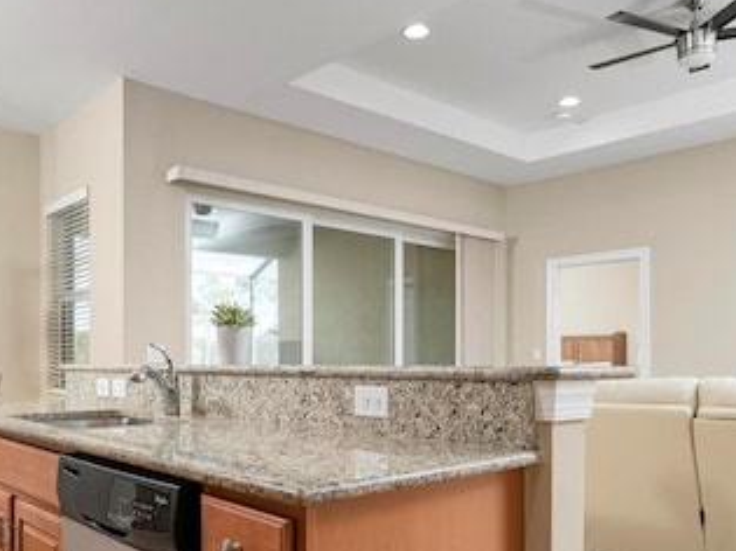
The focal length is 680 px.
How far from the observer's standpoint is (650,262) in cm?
633

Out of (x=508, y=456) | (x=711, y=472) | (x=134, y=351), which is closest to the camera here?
(x=508, y=456)

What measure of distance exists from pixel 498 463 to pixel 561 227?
232 inches

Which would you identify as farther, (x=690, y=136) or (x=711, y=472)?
(x=690, y=136)

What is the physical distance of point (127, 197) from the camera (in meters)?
4.27

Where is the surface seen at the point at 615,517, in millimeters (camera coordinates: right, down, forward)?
(1177, 1169, 3221)

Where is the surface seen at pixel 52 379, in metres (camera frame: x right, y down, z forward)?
(-2.43, 0.81, 4.98)

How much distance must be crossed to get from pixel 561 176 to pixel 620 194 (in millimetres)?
621

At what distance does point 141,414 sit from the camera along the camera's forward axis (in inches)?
110

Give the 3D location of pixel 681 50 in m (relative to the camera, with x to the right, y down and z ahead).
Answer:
(1.73, -1.23, 4.12)

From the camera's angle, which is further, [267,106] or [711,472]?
[267,106]

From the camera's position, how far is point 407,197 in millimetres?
6201

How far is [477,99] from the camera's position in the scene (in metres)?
5.59

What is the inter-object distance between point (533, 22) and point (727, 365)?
3.31m

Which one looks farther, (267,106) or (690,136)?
(690,136)

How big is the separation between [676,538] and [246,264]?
3.31 meters

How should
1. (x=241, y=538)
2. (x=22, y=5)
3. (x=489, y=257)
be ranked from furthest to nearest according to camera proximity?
(x=489, y=257), (x=22, y=5), (x=241, y=538)

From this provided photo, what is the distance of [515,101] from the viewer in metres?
5.66

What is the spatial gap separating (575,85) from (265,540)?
4929mm

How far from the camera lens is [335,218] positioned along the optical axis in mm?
5655

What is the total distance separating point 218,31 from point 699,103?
3771mm

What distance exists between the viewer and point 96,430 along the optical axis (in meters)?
1.93

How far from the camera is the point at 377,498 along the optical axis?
1167 mm
